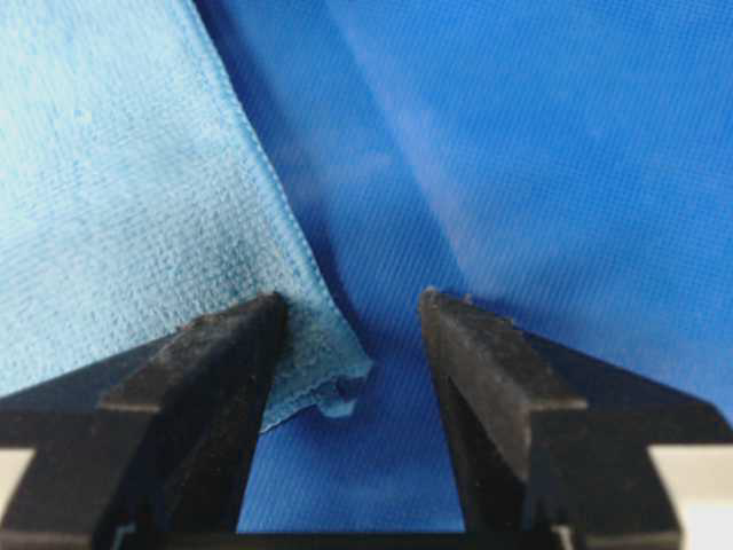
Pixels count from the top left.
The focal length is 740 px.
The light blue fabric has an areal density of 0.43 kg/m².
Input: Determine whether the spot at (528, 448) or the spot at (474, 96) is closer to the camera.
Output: The spot at (528, 448) is closest.
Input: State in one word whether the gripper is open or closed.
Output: Open
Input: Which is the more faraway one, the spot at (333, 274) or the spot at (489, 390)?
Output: I'd go with the spot at (333, 274).
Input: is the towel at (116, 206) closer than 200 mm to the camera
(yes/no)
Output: yes
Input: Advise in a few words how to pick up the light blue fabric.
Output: Pinch it gently near an edge
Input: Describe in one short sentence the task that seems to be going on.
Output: The gripper seems to be handling a light blue cloth near its corner.
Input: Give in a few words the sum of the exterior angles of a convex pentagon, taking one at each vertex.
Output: 360 degrees
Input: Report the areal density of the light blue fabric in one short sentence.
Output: The light blue fabric's areal density is 0.43 kg/m².
